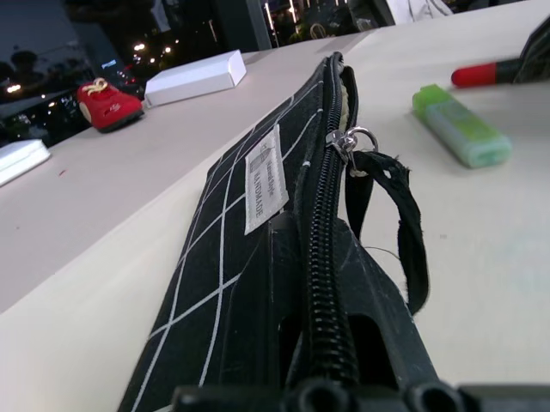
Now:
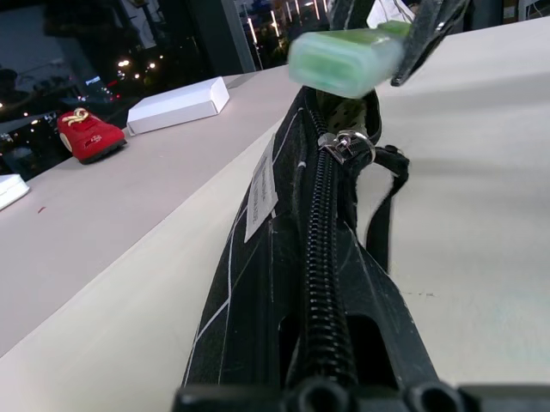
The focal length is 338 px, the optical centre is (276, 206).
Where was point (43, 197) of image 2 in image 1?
[63, 162]
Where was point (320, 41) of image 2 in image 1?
out of view
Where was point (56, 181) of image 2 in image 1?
[75, 149]
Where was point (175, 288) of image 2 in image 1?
hidden
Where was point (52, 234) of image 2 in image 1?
[73, 191]
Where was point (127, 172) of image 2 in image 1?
[145, 138]
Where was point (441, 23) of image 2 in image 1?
out of view
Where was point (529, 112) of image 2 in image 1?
out of view
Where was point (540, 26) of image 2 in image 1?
out of view
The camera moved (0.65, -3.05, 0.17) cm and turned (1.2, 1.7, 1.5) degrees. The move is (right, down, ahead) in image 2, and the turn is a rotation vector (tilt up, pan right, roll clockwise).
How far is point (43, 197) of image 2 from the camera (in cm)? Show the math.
Match in image 1: (63, 162)
Lens distortion: small
Corrected for the turn = (63, 162) rotated by (-1.2, -1.7, -1.5) degrees = (48, 174)
Disparity in y = 174 - 197 = -23 px
Pixels from centre = 174 - 206 = -32 px
Depth = (focal length · move down - pixels from centre · move ahead) / disparity = (338 · (-3.05) - (-32) · 0.17) / (-23) = (-1030.9 - (-5.44)) / (-23) = -1025.46 / (-23) = 44.6 cm
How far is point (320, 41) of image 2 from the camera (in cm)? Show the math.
Match in image 1: out of view, so can't triangulate
Depth by eye ≈ 9.3 cm
